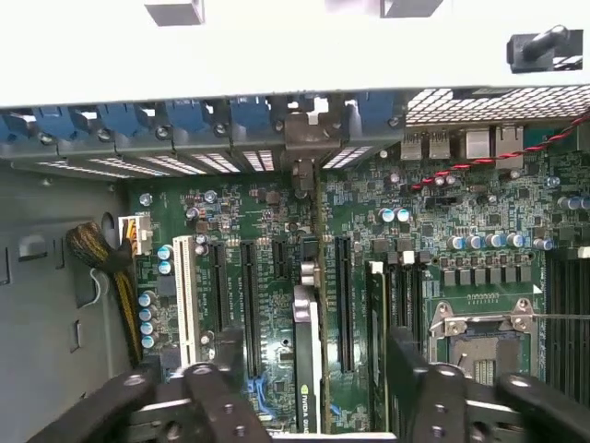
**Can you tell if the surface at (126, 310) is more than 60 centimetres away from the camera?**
No.

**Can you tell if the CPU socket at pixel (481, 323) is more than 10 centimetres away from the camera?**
Yes.

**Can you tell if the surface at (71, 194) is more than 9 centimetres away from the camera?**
Yes.

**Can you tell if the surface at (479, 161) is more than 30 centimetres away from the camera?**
No.

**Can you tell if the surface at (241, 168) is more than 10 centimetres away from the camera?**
Yes.

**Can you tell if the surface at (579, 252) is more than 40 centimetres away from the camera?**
No.

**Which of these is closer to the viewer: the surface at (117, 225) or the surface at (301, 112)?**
The surface at (301, 112).

